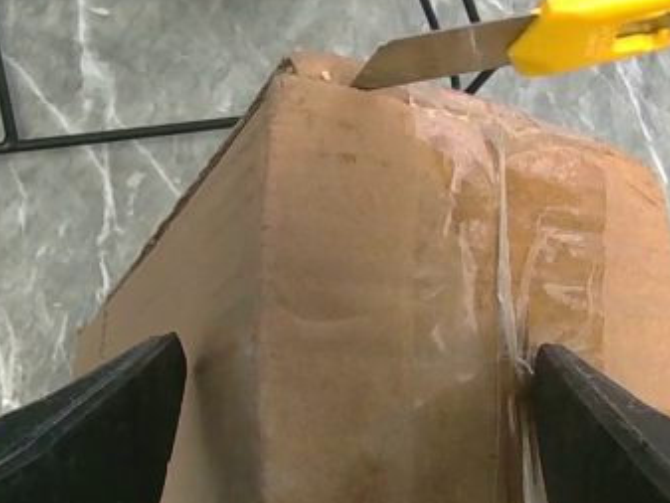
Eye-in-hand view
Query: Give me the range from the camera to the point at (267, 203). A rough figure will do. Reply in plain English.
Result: The distance from the camera to the point at (267, 203) comes out to 5 inches.
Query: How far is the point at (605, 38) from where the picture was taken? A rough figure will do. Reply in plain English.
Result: From the viewpoint of this photo, the point at (605, 38) is 5 inches away.
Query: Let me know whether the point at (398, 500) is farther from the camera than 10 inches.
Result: no
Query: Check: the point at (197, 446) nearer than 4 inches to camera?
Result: no
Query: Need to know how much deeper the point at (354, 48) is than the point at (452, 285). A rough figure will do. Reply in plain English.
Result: The distance from the camera to the point at (354, 48) minus the distance to the point at (452, 285) comes out to 11 inches.
